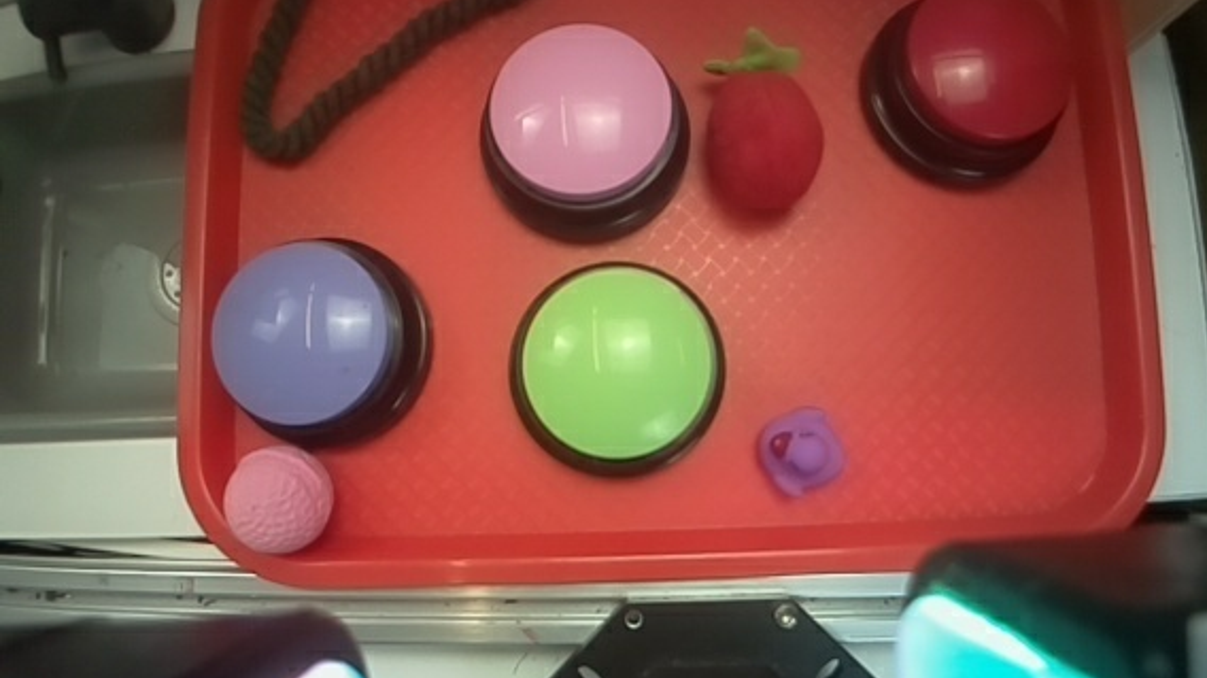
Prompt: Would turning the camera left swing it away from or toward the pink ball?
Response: toward

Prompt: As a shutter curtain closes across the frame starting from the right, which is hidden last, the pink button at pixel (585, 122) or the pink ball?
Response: the pink ball

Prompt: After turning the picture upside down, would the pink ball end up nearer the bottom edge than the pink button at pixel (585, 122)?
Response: no

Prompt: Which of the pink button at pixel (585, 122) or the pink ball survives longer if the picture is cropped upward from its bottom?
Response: the pink button

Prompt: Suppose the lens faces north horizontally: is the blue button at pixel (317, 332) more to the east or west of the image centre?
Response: west

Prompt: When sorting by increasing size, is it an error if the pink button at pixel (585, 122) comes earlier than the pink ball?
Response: yes

